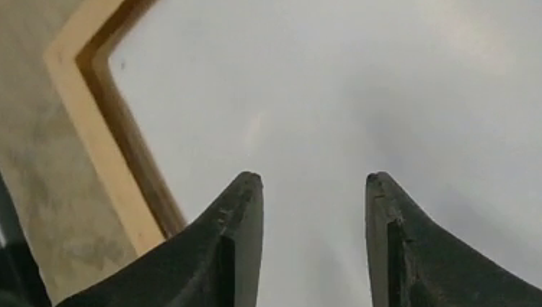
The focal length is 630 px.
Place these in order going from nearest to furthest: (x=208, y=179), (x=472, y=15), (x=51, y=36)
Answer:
(x=472, y=15), (x=208, y=179), (x=51, y=36)

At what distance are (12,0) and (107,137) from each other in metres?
0.112

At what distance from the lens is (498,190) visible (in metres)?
0.180

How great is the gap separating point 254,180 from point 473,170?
7.8 centimetres

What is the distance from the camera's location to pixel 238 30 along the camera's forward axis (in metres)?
0.230

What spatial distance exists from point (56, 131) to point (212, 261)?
216 mm

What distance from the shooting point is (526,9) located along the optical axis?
17.4 cm

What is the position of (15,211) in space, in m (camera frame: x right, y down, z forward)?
(-0.122, 0.027, 0.313)

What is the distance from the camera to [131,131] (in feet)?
0.820

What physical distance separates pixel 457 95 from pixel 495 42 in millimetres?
19

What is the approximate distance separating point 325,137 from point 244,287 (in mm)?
108

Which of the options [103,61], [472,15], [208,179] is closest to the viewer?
[472,15]

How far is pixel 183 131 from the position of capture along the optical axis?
0.798ft

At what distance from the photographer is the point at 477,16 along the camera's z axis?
0.598 feet

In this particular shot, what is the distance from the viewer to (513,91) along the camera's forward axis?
0.581ft

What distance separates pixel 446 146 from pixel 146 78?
0.125 m

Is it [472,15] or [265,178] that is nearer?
[472,15]

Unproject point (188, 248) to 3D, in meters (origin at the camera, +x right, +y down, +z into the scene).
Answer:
(-0.012, 0.014, 0.097)

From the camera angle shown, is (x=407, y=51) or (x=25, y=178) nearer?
(x=407, y=51)

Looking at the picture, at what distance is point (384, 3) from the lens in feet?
0.652

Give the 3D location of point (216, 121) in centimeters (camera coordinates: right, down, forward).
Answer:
(-2.0, -1.2, 23.5)

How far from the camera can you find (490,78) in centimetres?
18.1

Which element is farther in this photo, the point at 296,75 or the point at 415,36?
the point at 296,75
